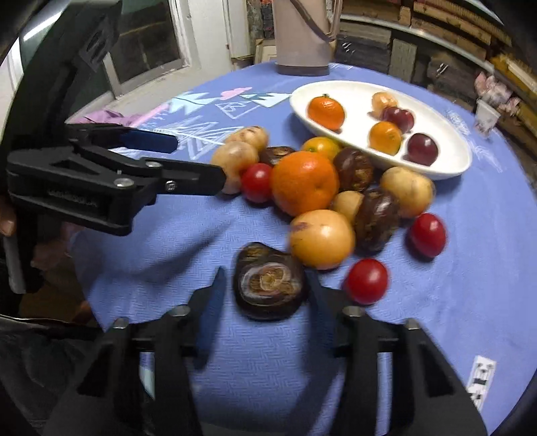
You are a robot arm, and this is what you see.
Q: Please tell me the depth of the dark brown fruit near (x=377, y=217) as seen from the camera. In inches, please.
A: Roughly 4.2 in
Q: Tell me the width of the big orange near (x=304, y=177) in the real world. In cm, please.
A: Roughly 4.5 cm
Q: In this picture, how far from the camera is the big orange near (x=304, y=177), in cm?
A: Roughly 12.3 cm
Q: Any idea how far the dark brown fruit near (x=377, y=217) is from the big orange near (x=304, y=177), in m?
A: Roughly 0.050 m
